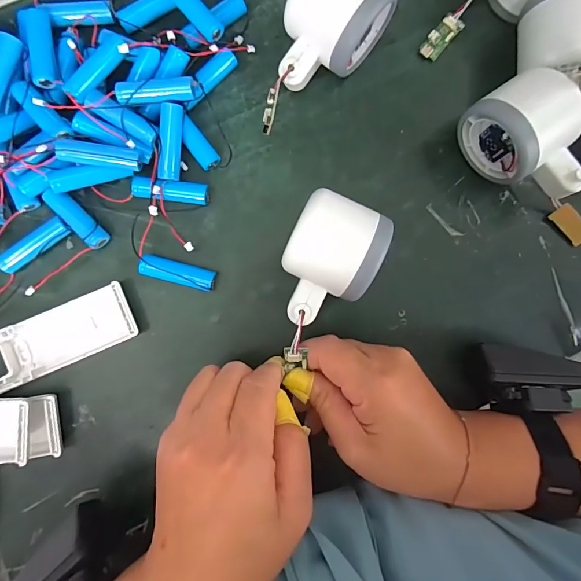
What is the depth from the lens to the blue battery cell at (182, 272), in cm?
26.2
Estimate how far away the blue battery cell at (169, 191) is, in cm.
26.2
